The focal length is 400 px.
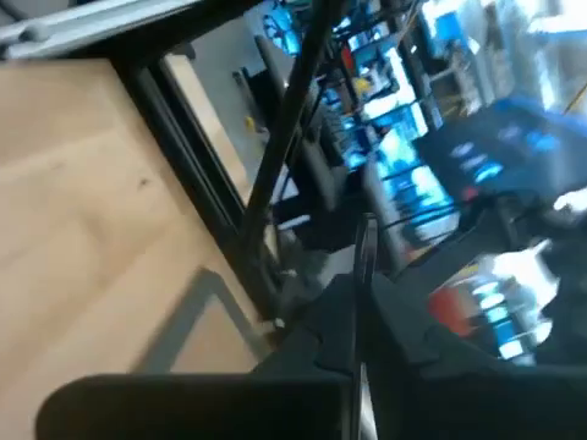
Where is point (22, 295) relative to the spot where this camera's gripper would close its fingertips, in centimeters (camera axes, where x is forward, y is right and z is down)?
(10.7, -15.9, 2.0)

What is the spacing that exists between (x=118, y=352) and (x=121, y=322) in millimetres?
20

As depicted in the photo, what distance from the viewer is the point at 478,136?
109.2 cm

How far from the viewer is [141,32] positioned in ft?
1.13

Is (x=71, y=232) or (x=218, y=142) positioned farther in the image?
(x=218, y=142)

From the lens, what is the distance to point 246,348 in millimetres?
397

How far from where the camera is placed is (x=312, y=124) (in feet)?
2.50

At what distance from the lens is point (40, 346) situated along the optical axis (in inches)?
8.40

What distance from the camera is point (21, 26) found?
0.27 metres

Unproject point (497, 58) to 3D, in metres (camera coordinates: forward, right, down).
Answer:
(4.061, 2.162, -1.718)

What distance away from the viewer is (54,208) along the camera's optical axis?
255 mm

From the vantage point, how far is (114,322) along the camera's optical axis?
263 millimetres

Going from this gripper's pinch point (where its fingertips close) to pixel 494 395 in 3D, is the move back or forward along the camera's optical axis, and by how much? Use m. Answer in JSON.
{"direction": "back", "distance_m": 0.071}

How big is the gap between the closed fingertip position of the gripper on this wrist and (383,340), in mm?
33

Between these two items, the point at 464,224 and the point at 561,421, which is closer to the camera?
the point at 561,421

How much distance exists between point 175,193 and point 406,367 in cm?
35.6

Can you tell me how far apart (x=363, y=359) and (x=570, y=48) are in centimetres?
490.6

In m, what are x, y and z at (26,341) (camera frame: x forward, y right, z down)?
(0.208, -0.135, 0.062)

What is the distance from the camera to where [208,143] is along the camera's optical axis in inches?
17.99

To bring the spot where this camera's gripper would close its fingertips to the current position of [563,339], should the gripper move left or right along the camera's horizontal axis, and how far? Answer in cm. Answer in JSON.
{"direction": "right", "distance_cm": 16.5}

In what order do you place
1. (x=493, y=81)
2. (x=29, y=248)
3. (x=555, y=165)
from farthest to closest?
(x=493, y=81) > (x=555, y=165) > (x=29, y=248)

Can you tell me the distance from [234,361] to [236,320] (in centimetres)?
4.4

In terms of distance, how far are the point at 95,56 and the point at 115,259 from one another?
18.9 centimetres

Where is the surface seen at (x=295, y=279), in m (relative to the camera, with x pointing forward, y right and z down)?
(0.525, 0.004, 0.078)

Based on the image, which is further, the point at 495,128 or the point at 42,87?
the point at 495,128

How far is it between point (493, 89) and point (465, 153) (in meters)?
3.74

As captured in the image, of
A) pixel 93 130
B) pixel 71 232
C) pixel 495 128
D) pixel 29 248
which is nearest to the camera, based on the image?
pixel 29 248
